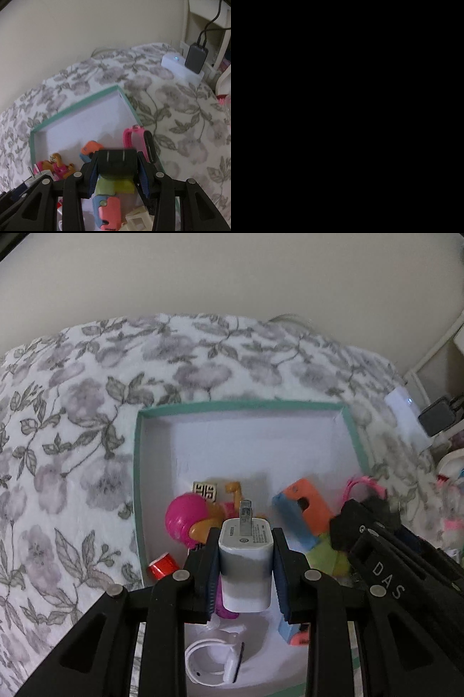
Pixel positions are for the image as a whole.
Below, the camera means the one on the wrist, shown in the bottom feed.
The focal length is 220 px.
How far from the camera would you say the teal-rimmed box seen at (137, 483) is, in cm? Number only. 17.3
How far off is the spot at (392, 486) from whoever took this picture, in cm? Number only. 24.1
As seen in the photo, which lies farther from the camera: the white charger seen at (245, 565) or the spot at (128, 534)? spot at (128, 534)
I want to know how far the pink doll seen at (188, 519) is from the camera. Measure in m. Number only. 0.140
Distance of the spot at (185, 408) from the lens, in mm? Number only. 207
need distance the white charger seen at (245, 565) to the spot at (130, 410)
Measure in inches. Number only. 8.2
